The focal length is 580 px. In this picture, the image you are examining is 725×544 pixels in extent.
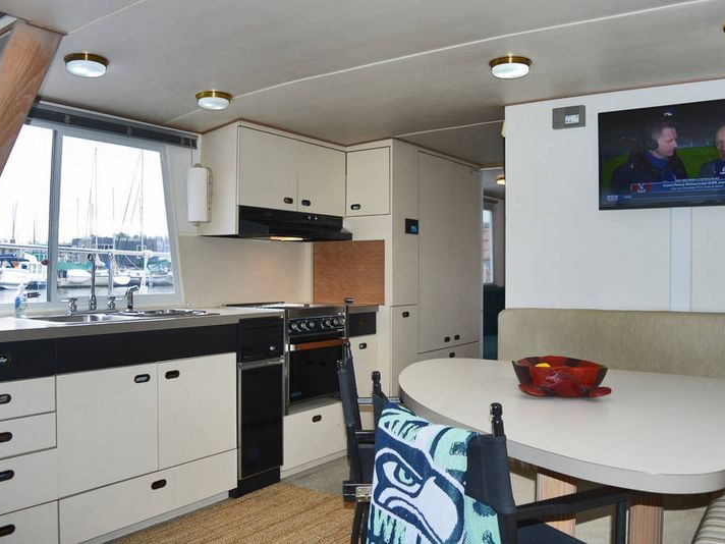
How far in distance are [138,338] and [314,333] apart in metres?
1.26

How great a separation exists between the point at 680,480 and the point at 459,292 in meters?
4.04

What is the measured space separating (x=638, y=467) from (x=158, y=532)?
249cm

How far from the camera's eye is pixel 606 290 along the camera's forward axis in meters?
3.35

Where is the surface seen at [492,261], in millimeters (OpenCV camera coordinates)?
(1915, -157, 8477)

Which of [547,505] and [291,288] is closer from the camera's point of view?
[547,505]

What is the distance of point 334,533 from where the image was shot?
9.30 feet

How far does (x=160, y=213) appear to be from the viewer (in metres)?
4.00

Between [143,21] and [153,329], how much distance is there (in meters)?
1.43

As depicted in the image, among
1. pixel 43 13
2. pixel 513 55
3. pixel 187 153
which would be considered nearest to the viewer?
pixel 43 13

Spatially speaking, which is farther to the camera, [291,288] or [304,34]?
[291,288]

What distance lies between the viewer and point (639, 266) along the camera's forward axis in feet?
10.7

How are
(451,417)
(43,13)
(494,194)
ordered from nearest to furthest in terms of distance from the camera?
1. (451,417)
2. (43,13)
3. (494,194)

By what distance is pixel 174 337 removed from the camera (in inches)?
120

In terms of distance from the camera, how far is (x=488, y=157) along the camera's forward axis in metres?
5.18

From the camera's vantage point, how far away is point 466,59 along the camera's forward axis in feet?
9.14

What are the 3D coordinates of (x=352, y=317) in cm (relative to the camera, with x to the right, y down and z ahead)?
(-7, 33, 415)

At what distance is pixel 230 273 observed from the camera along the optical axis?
4276 mm

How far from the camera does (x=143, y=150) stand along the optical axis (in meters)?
3.94

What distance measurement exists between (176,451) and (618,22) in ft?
9.50

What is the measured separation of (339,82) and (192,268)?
171cm

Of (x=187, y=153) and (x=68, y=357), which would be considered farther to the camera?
(x=187, y=153)

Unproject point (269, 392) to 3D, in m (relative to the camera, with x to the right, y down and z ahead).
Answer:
(-0.57, 0.74, 3.53)
